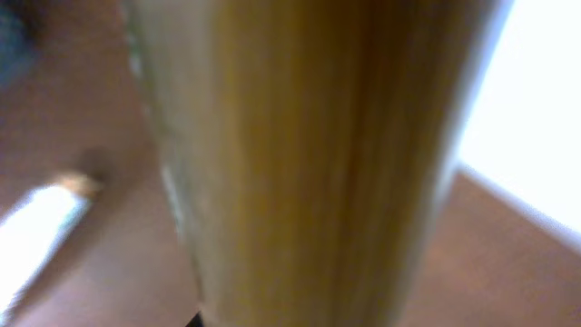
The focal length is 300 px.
whether the spot at x=462, y=242 is farther from the viewer than the spot at x=546, y=90 -> yes
State how much farther from the camera the spot at x=75, y=177 is than the spot at x=565, y=54. Use m. Tell me briefly. -> About 0.161 meters.
Give me the range from the camera to the spot at x=149, y=197. Use m. Tell me briefly. -> 0.393 meters.
Which is nearest the camera out of the spot at x=477, y=209 and the spot at x=95, y=23? Tell me briefly. -> The spot at x=477, y=209, it seems.
If I drew a straight line from the spot at x=462, y=242 to the spot at x=75, y=177, how long would it be (m)? Tell me briefly. -> Looks like 0.520 meters.
Measure how far the spot at x=546, y=90 and the spot at x=95, y=23 are from each other. Use m. Answer in a sentence. -> My estimate is 0.649 meters.
Compute the norm of the vector from the spot at x=477, y=209 to the spot at x=149, y=197. Use m. Tell me briefly. -> ~0.434 meters
